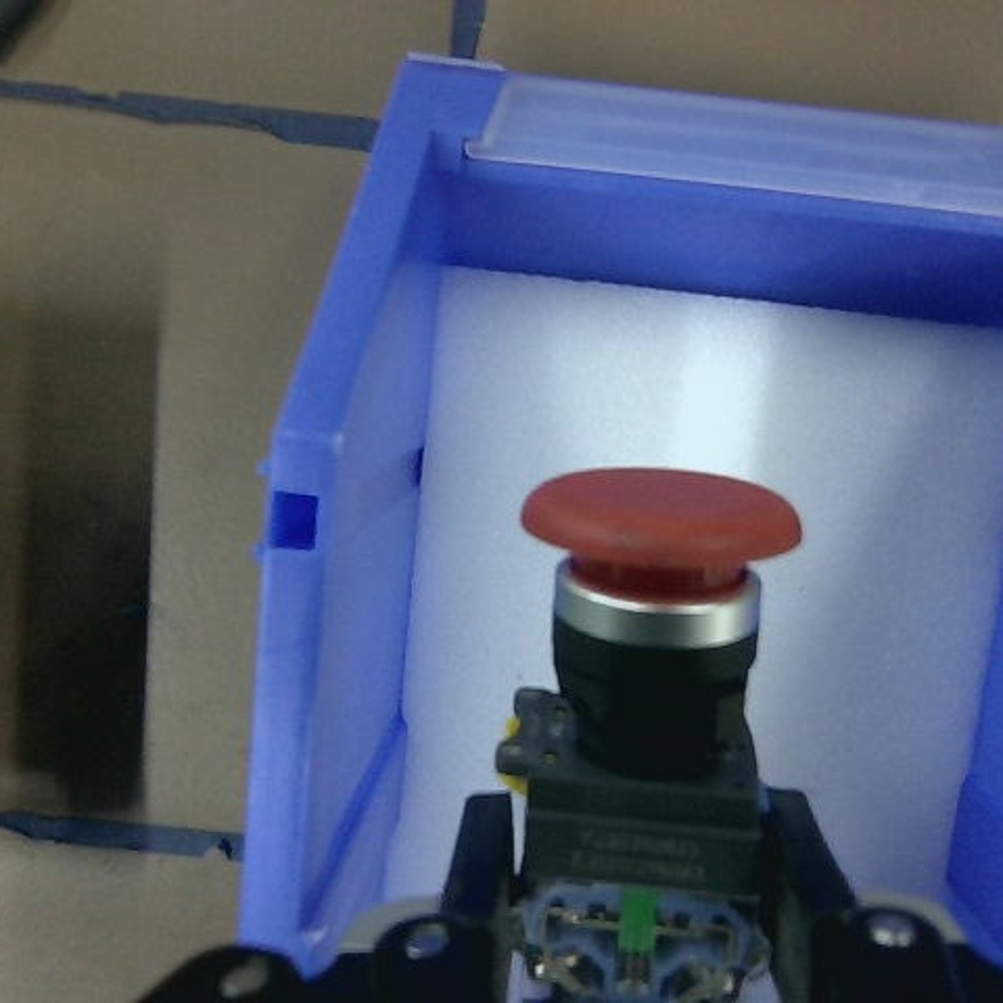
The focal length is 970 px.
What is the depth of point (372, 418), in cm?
20.5
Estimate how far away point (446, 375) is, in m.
0.281
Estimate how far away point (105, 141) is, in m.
0.302
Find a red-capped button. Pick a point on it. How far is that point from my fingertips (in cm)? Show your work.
Where the fingertips would meet: pixel (631, 851), depth ≈ 16.0 cm
Red-capped button: pixel (646, 531), depth ≈ 13.6 cm
Forward = object depth - fingertip depth = 13.6 - 16.0 = -2.4 cm
Right of the fingertips ≈ 0.0 cm
Down from the fingertips ≈ -5.3 cm
Total distance = √(forward² + right² + down²) = √((-2.4)² + 0.0² + (-5.3)²) = 5.8 cm
